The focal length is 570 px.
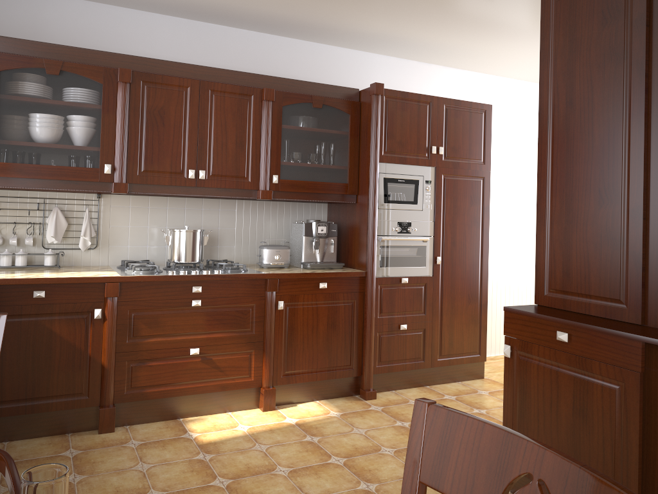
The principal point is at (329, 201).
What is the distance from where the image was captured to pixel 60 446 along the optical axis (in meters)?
2.78

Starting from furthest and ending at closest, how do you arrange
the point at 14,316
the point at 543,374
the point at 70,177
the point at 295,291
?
the point at 295,291 → the point at 70,177 → the point at 14,316 → the point at 543,374

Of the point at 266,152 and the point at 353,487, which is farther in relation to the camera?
the point at 266,152

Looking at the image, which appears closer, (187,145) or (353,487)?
(353,487)

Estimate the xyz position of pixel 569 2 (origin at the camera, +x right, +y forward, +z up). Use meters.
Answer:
(1.02, 2.40, 0.84)

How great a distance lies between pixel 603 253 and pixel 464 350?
2.06m

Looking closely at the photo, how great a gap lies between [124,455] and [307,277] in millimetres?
1363

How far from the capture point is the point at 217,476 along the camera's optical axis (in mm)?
2501

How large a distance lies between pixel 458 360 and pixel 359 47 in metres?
2.41

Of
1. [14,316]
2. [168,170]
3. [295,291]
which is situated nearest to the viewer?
[14,316]

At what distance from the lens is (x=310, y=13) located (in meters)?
3.61

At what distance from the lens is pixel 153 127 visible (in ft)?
10.6

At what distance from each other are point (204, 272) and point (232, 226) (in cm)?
70

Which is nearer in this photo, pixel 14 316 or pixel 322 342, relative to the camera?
pixel 14 316

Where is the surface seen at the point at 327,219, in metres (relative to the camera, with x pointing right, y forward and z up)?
(-0.01, 4.23, -0.14)

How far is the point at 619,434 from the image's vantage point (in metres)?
1.95

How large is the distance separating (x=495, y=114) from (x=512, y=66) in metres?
0.46

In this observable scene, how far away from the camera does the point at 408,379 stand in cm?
388

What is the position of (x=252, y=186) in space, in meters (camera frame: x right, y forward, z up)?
(-0.47, 3.49, 0.09)

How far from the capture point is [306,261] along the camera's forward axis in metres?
3.76

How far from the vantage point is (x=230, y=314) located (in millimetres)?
3299

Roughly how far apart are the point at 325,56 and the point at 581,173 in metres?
2.41

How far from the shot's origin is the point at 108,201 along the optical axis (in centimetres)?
355
